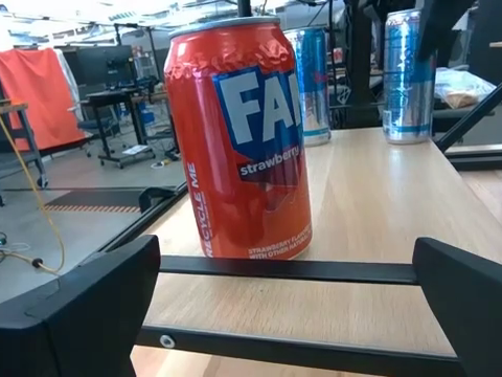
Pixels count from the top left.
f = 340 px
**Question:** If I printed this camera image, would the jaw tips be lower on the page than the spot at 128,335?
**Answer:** No.

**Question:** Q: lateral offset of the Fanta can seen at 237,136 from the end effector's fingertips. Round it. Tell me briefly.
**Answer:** Looks like 2 cm to the left.

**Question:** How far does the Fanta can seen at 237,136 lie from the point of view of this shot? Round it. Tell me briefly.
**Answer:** The depth is 15 cm.

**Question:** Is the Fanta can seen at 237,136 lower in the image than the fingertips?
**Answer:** No.

